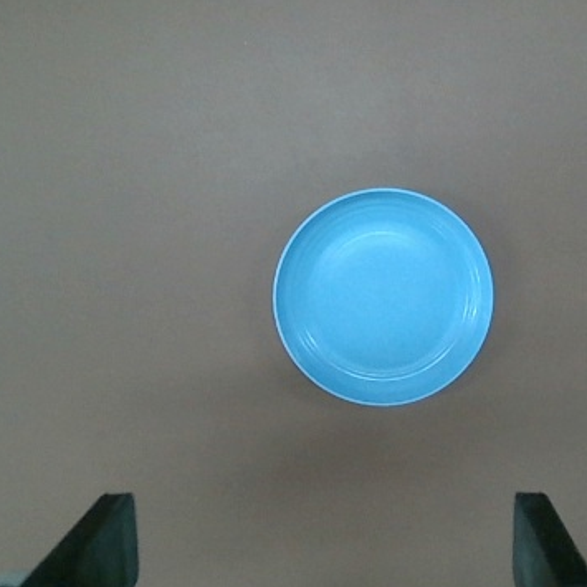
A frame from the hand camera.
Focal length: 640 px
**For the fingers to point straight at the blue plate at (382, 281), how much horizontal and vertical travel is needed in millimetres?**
I'd say 24 millimeters right and 9 millimeters up.

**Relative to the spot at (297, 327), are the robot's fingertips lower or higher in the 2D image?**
The robot's fingertips are lower in the 2D image.

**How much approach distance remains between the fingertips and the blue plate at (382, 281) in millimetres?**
429 millimeters from the fingertips.

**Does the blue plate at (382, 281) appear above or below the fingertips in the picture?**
In the picture, the blue plate at (382, 281) is above the fingertips.

